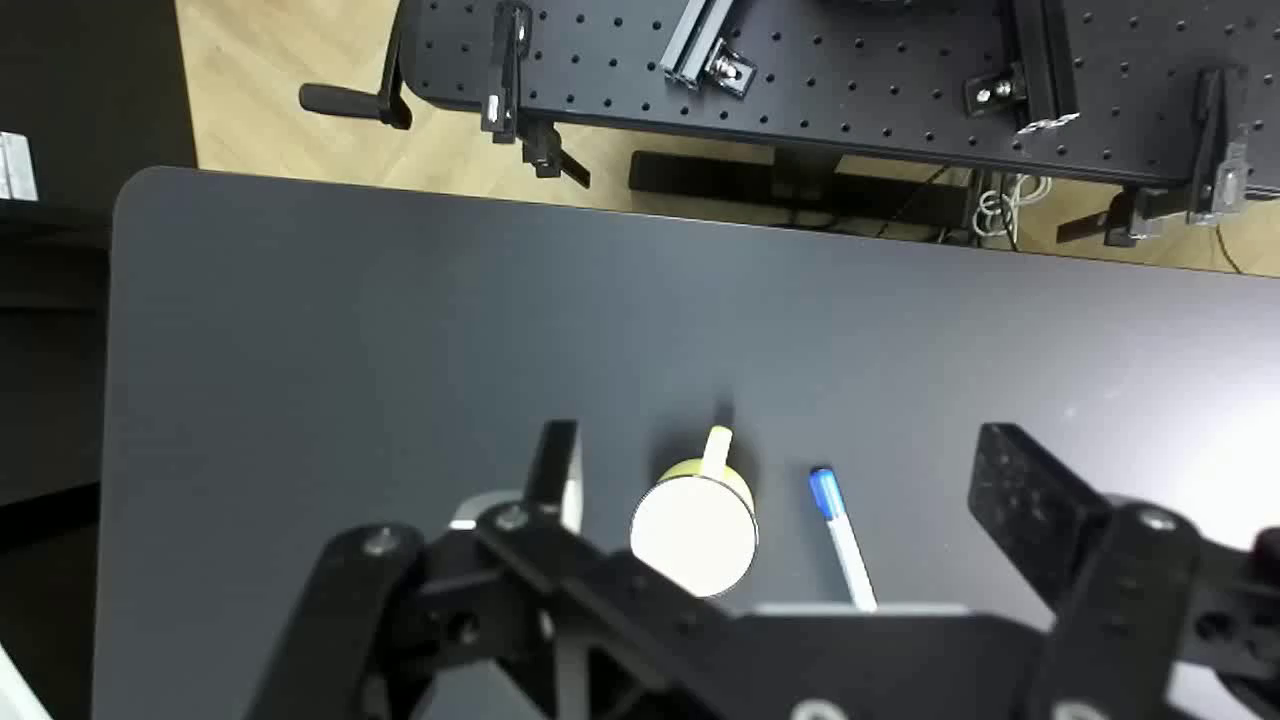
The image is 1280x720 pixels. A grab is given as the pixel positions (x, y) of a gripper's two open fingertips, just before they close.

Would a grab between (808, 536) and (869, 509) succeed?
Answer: Yes

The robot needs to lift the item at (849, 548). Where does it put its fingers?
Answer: [[820, 539], [863, 527]]

